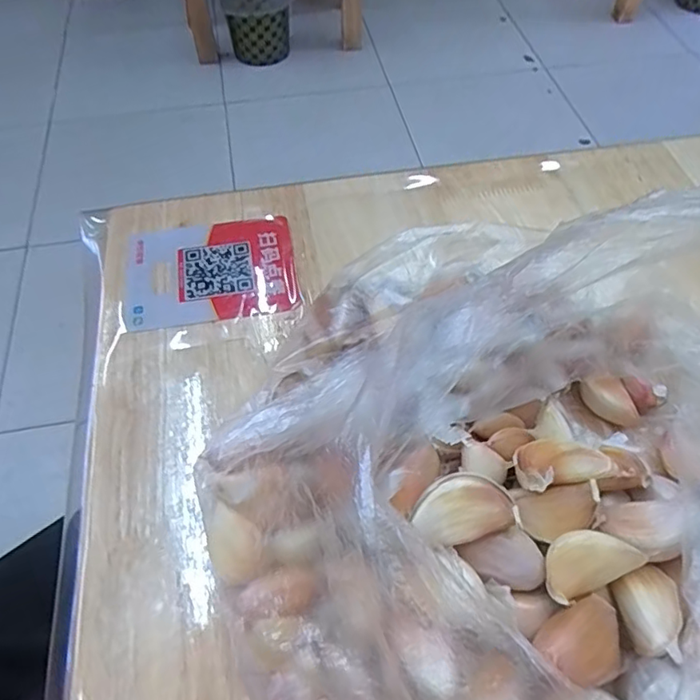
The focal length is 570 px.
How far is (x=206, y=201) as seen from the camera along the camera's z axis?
348mm

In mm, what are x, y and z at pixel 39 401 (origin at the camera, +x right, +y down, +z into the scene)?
(-638, 106, 1172)

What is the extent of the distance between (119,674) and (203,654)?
0.029m

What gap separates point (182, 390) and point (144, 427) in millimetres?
24

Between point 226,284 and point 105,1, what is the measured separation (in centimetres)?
259.6

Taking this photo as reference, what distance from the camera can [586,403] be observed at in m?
0.262

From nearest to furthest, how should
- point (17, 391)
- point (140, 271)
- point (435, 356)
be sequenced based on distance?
1. point (435, 356)
2. point (140, 271)
3. point (17, 391)

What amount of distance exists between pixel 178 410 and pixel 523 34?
2274mm

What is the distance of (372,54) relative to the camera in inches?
72.18

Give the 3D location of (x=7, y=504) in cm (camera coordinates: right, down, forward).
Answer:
(-64.0, 28.9, 106.7)

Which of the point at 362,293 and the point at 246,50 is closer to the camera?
the point at 362,293

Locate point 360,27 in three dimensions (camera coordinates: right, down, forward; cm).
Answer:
(3.5, -105.5, 186.6)

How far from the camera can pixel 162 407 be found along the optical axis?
0.267 m

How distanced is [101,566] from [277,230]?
0.196 meters

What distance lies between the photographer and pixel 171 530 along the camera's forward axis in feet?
0.768

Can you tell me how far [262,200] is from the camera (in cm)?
35.8

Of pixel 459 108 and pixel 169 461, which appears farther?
pixel 459 108

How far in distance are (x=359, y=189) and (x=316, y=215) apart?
0.115ft

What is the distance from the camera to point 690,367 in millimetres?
257

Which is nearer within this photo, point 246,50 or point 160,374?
point 160,374

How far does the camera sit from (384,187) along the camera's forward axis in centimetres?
35.5

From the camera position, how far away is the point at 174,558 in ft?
0.747

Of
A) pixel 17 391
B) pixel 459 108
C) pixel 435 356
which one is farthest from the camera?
pixel 459 108
